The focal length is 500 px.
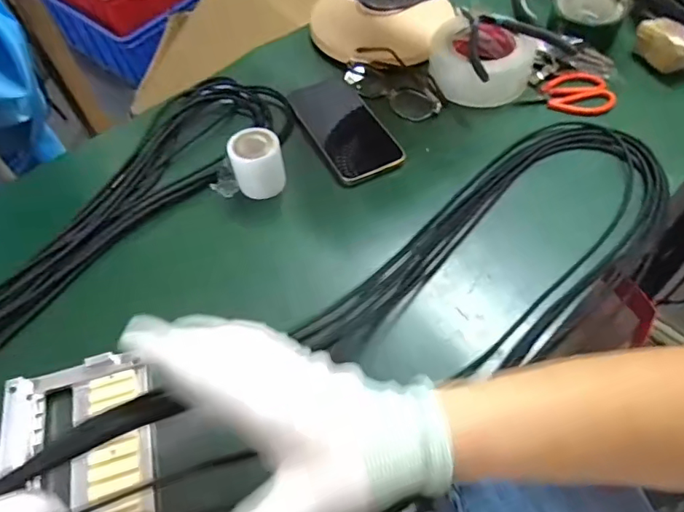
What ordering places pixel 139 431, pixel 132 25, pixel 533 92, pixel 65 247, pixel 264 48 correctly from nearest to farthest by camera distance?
pixel 139 431
pixel 65 247
pixel 533 92
pixel 264 48
pixel 132 25

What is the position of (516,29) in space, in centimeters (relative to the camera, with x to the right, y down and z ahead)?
(20.8, -27.0, 58.2)

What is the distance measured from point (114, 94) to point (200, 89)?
1851 millimetres

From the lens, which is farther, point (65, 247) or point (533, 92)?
point (533, 92)

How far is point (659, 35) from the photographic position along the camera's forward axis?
582 mm

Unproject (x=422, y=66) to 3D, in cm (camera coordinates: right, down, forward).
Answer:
(10.0, -23.3, 60.7)

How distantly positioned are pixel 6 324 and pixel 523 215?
1.567 ft

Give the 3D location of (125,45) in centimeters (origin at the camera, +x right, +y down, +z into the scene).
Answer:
(-82.4, -80.6, 195.5)

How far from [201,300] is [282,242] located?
102 mm

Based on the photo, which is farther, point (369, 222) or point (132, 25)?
point (132, 25)

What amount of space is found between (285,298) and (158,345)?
29.1cm

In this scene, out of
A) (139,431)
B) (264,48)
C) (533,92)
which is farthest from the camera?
(264,48)

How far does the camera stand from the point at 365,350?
407 millimetres

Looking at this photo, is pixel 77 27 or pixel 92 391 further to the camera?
pixel 77 27

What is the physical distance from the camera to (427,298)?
0.441 metres

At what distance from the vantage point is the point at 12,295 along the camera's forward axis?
45.5 cm

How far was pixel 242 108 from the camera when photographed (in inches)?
23.49

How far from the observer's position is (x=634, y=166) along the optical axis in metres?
0.502

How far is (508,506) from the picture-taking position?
0.325m

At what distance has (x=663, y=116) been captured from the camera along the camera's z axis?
61.3 cm

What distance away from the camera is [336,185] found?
53.2cm

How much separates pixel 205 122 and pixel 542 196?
1.260 ft

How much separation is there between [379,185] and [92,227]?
0.290m
